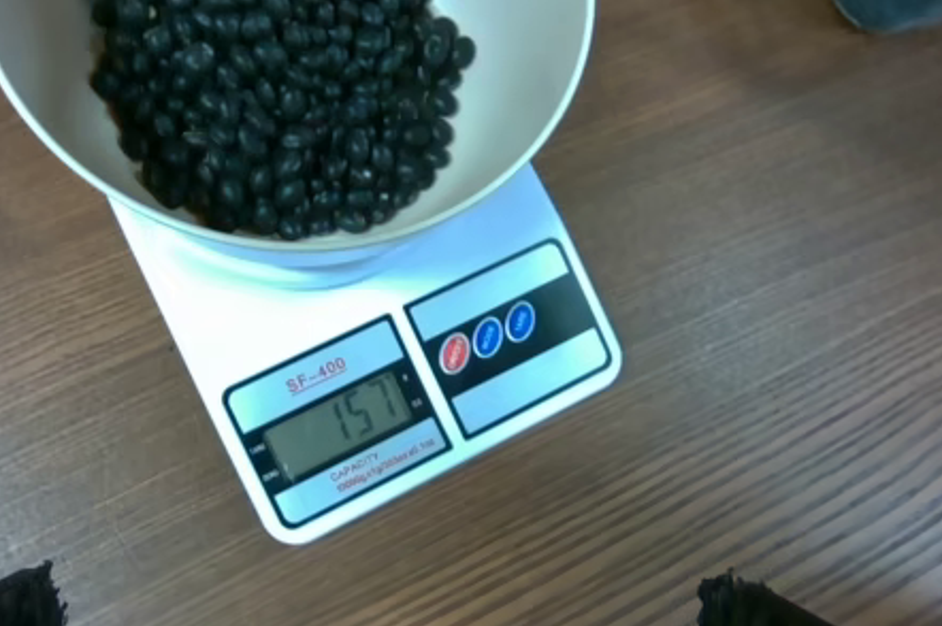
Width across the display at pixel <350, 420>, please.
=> Approx. 1.9 centimetres
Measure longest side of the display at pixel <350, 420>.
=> Approx. 5.3 centimetres
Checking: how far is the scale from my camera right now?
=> Approx. 25.7 centimetres
